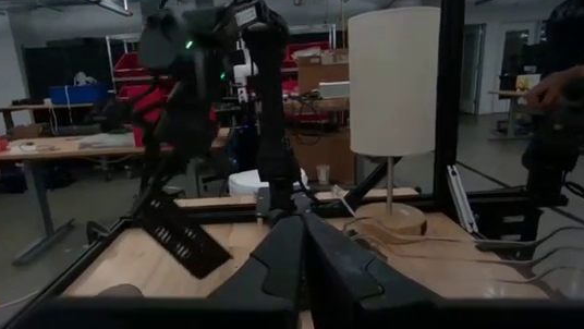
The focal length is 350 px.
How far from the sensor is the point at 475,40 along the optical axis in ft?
17.592

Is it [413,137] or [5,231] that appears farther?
[5,231]

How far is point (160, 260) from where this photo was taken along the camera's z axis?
63.7 centimetres

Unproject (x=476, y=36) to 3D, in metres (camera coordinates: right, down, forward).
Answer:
(2.725, -1.894, 5.357)

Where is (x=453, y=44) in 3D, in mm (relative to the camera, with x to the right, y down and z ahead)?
(321, -239, 718)

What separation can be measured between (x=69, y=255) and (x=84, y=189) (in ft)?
5.469

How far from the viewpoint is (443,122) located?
766 millimetres

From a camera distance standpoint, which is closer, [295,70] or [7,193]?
[295,70]

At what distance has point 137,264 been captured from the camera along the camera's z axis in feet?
2.050

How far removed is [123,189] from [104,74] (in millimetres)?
1505

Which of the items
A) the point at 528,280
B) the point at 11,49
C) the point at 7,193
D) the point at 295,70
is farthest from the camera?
the point at 11,49

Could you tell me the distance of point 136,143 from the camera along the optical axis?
87.75 inches

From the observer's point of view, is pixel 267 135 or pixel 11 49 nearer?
pixel 267 135

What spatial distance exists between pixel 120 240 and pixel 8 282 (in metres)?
2.106

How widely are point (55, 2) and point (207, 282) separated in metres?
5.752

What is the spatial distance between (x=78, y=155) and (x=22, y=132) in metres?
1.713

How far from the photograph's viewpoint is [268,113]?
748 mm

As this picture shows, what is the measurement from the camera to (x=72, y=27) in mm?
4801

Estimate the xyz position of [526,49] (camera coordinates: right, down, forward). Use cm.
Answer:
(333.7, -163.7, 517.9)

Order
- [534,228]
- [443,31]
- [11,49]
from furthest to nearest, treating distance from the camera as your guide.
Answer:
1. [11,49]
2. [534,228]
3. [443,31]

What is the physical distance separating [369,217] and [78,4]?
5.623m

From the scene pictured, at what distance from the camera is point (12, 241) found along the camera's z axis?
8.895 feet

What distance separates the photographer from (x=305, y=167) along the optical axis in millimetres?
2609
